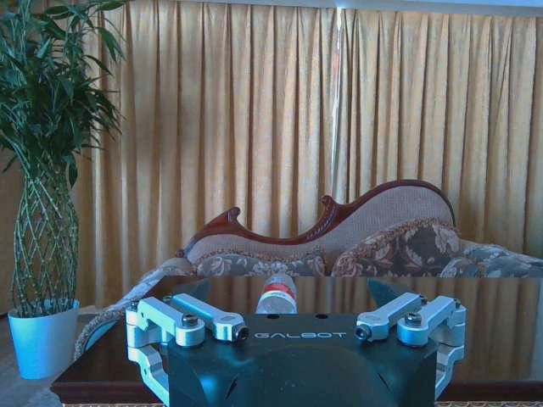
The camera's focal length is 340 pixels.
How far off is point (421, 61) from whoever took this picture? Use meters. -> approximately 2.56m
depth of point (322, 225)
Use meters. -> approximately 2.03m
Let me check the distance from point (322, 225) to point (327, 203). Use meters. -> approximately 0.13m
I'd like the distance from the camera to point (274, 130). Use meters. -> approximately 2.50m
Point (150, 178) and point (327, 203): which of them is farther from the lens? -> point (150, 178)
Is point (78, 150) in front of point (528, 138), as seen from the camera? Write 1 for yes and 0 for no. -> 1
what's the real distance point (78, 150) to point (421, 61)
Use meters. -> approximately 2.48m
